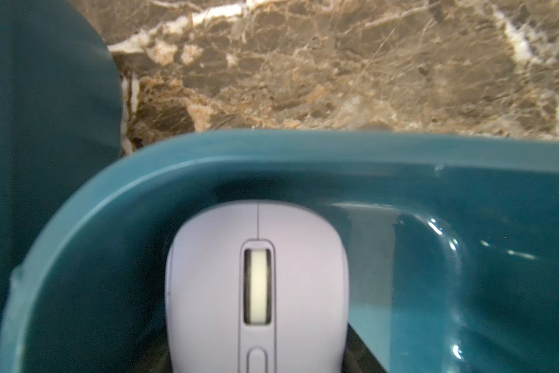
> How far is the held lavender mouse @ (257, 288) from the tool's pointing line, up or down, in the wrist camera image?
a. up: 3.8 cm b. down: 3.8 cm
a
